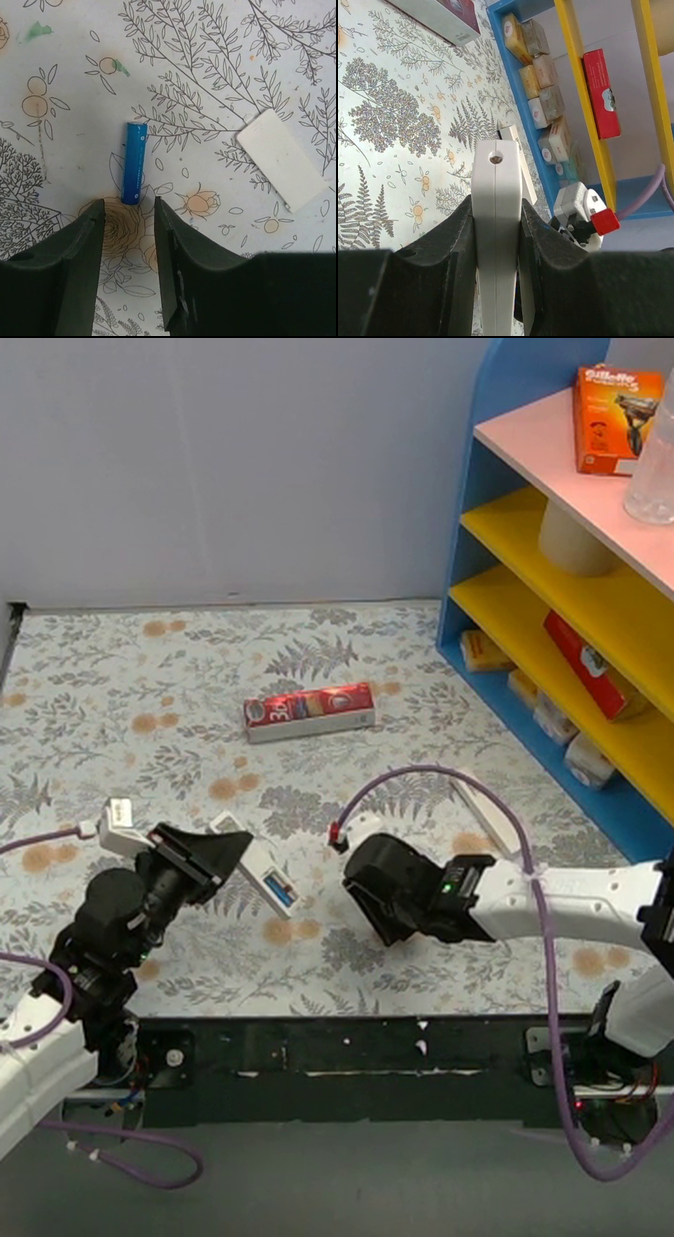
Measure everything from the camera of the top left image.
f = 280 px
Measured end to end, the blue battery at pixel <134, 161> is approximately 4 centimeters.
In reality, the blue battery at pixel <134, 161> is 1 centimeter wide.
